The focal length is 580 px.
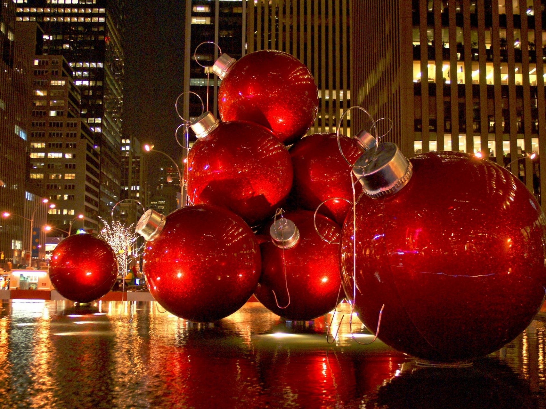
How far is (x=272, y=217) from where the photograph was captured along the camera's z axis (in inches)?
310

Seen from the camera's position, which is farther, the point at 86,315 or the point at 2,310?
the point at 2,310

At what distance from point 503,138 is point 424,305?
182 feet

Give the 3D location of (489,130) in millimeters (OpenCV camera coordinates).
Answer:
(20847, -7144, 55305)

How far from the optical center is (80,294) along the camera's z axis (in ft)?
39.3

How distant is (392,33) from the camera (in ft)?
192

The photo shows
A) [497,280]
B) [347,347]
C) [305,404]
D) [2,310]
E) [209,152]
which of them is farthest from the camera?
[2,310]

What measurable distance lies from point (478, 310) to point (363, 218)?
1.12 meters

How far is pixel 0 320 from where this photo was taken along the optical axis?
395 inches

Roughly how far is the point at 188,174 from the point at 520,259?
15.5 feet

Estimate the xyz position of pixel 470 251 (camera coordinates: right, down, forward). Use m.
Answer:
(1.44, 0.34, 4.21)

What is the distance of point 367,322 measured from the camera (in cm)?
482

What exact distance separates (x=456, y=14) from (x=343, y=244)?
57518 mm

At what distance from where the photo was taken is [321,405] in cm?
350

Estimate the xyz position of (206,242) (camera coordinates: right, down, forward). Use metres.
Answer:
(-0.77, 0.44, 6.67)

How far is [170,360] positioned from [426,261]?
8.29 feet

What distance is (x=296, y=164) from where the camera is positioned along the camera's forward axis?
26.2ft

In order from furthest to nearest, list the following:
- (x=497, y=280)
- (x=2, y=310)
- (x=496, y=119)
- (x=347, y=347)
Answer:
(x=496, y=119)
(x=2, y=310)
(x=347, y=347)
(x=497, y=280)

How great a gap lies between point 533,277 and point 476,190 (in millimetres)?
782

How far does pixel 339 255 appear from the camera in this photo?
5.09 metres

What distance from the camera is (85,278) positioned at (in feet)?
38.4

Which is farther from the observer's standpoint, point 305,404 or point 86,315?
point 86,315

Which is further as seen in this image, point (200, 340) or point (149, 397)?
point (200, 340)
